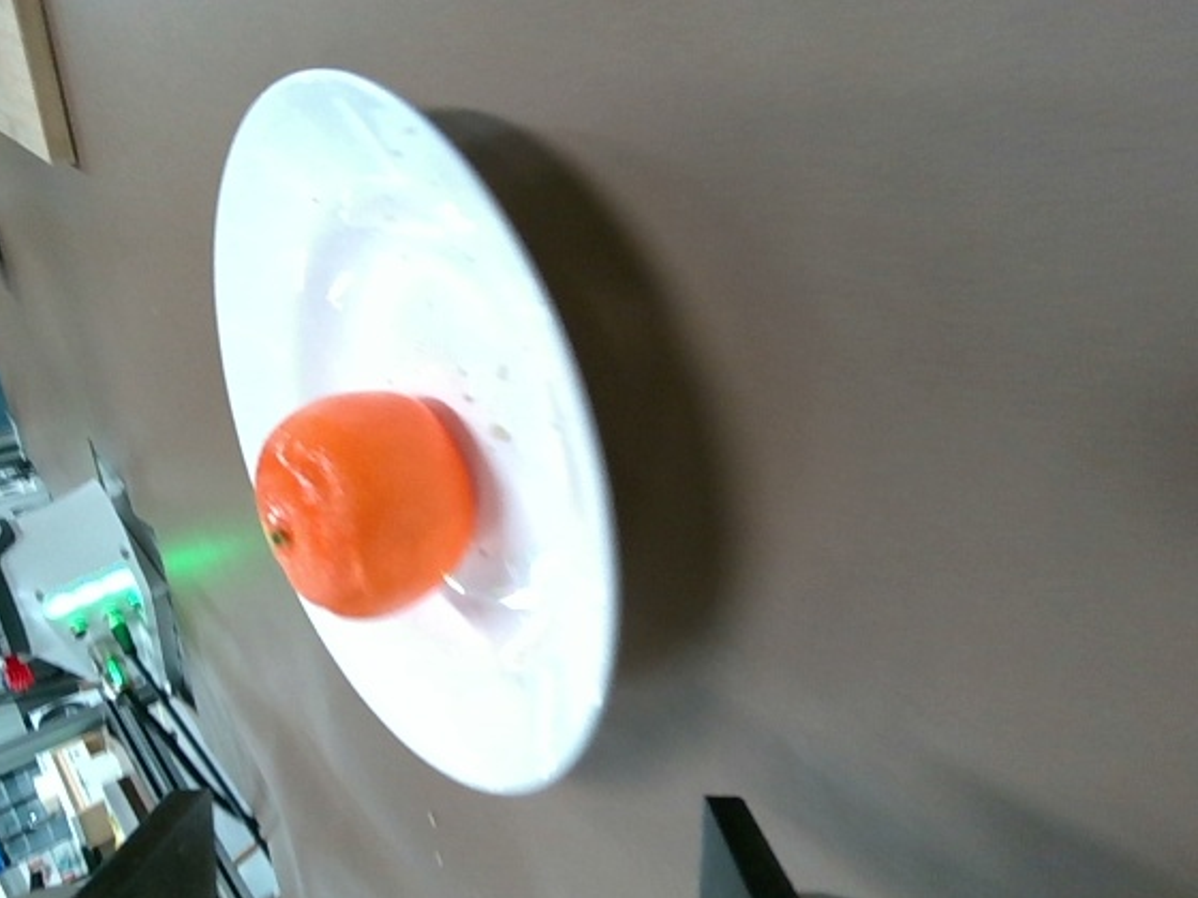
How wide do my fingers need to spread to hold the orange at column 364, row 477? 68 millimetres
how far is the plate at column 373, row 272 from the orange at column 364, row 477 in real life 76 millimetres
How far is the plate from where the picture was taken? 274 millimetres
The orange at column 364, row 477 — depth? 241 millimetres
